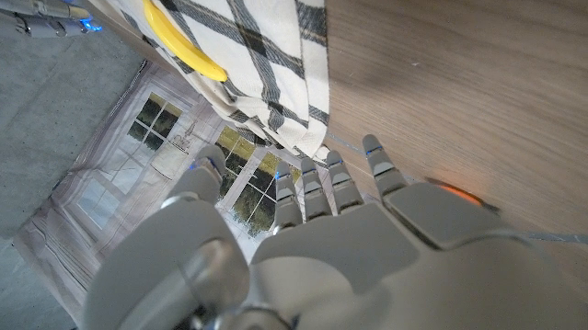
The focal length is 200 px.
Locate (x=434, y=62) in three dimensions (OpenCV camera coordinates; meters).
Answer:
(0.106, -0.071, 0.159)

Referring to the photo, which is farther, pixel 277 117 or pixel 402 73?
pixel 277 117

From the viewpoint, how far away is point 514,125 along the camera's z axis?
0.541 feet

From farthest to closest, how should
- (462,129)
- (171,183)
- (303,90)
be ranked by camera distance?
(171,183), (303,90), (462,129)

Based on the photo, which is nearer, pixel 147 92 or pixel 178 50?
pixel 178 50

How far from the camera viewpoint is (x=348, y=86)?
244mm

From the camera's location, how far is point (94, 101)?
2.717ft

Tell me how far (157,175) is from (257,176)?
386mm

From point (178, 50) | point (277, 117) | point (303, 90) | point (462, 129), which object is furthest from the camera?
point (277, 117)

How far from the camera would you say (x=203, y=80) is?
0.493 m

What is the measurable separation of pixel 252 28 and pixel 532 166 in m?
0.310

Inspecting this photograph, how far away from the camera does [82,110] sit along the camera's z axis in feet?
2.648

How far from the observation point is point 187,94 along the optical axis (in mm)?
824

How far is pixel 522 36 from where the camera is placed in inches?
4.64

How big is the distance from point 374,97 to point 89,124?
1146 mm

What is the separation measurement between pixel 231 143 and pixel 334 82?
57.2 cm

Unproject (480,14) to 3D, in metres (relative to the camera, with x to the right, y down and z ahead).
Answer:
(0.105, -0.078, 0.120)

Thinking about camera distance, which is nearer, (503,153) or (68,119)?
(503,153)

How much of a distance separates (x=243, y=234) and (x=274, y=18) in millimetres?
572

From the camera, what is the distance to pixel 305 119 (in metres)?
0.393

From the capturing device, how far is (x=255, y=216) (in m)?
0.660

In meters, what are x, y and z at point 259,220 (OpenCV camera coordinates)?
(-0.114, 0.165, 0.654)

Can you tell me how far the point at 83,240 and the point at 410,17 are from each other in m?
1.088
